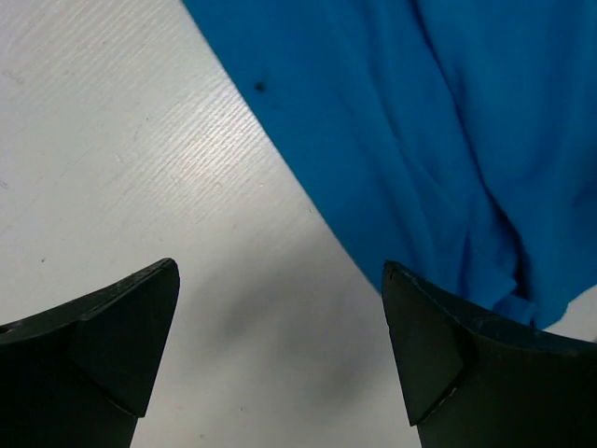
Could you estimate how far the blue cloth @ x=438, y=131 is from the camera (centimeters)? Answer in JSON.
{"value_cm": 22.5}
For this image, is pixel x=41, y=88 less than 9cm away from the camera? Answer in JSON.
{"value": false}
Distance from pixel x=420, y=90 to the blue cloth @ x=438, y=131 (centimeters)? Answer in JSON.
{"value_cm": 2.7}
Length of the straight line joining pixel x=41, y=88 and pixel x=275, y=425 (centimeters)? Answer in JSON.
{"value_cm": 26.2}
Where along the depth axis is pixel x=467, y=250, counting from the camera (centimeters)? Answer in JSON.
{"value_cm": 22.9}
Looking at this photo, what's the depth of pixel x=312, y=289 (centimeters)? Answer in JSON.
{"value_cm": 23.9}
